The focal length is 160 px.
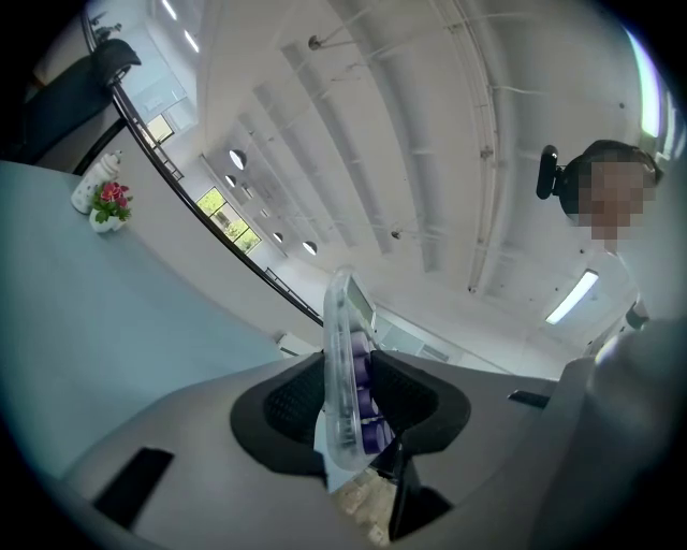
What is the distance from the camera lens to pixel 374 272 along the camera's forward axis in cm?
440.0

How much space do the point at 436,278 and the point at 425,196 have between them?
76.97 inches

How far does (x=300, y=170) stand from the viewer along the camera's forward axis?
3644 millimetres

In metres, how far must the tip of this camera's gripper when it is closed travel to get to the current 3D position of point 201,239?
0.764

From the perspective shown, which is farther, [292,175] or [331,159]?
[292,175]

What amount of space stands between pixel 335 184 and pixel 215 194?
14.303 ft

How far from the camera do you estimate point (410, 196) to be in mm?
2531

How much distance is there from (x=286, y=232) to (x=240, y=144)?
3.521 metres

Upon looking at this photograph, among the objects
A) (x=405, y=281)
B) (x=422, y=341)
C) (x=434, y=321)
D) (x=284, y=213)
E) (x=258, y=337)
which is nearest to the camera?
(x=258, y=337)

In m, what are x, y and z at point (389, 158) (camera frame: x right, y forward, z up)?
(0.721, 2.301, 1.896)

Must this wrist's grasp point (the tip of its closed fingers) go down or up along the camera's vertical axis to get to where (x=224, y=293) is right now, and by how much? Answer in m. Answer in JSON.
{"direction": "down", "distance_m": 0.043}

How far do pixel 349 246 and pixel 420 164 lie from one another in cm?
331.8

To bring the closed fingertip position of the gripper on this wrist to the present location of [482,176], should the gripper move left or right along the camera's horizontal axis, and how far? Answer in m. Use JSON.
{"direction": "right", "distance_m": 1.610}

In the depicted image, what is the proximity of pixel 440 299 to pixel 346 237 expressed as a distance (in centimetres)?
313.6

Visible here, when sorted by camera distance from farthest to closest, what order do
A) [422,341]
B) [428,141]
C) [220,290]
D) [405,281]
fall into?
[422,341]
[405,281]
[428,141]
[220,290]

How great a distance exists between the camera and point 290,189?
446.1 centimetres

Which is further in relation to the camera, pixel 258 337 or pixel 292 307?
pixel 292 307

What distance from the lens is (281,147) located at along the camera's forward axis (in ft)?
10.744

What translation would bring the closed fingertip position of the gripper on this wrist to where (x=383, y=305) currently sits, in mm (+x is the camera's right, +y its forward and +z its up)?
(905, 3644, -714)

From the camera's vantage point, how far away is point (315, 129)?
2.611m

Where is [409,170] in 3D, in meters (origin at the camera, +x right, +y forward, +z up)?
(0.980, 2.144, 1.578)

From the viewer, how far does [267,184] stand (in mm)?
4785

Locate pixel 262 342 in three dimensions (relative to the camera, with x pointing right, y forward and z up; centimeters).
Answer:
(-42.0, 73.6, -35.0)

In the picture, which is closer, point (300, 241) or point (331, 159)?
point (331, 159)

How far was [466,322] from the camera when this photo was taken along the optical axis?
8.918 ft

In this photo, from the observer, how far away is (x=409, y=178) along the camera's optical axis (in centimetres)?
222.0

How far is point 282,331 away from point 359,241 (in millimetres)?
4116
